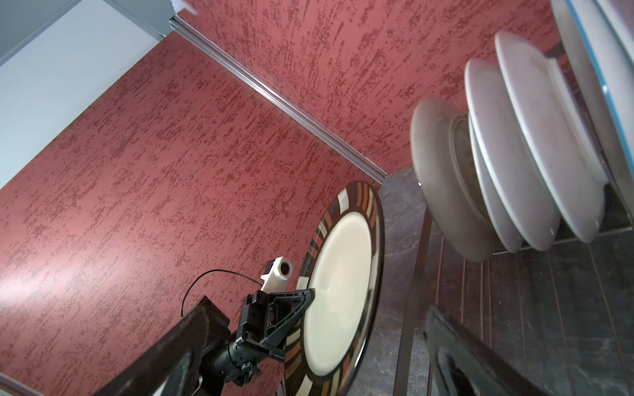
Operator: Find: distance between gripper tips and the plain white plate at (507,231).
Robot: approximately 21.7 cm
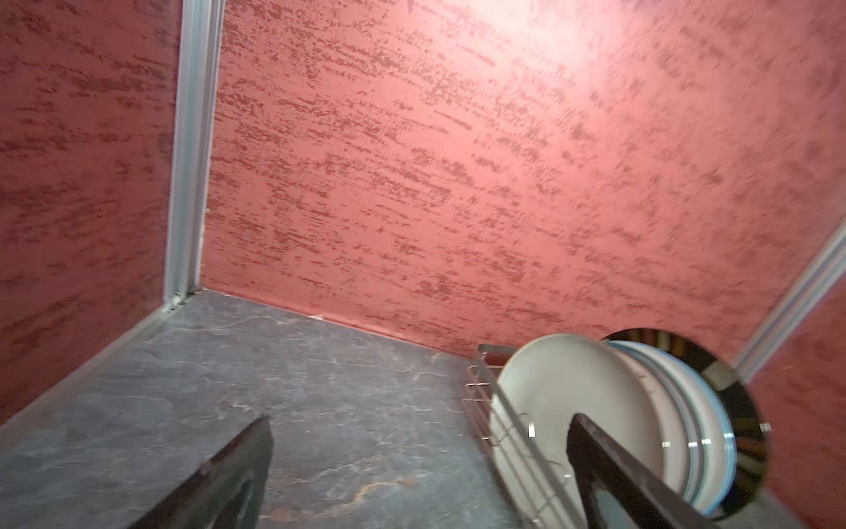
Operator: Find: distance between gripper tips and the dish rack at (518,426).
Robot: approximately 28.5 cm
